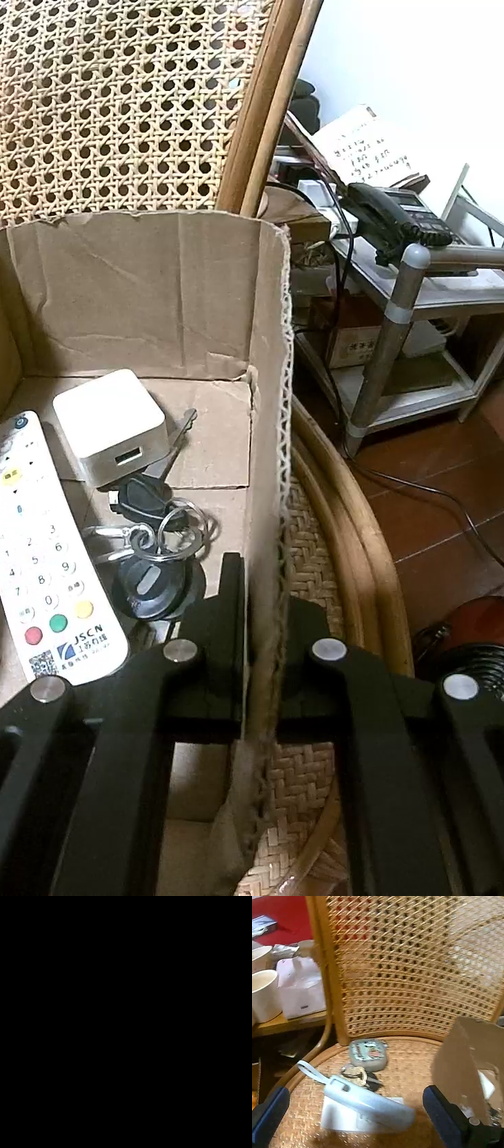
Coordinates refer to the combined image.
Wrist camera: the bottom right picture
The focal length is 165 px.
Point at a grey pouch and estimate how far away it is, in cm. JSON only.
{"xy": [368, 1052], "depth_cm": 24.5}
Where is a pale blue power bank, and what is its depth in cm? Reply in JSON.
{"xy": [367, 1100], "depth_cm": 17.8}
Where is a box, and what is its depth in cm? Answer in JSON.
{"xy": [478, 1052], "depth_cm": 22.8}
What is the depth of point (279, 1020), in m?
0.32
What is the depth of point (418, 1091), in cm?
23.3
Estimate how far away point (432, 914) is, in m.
0.17
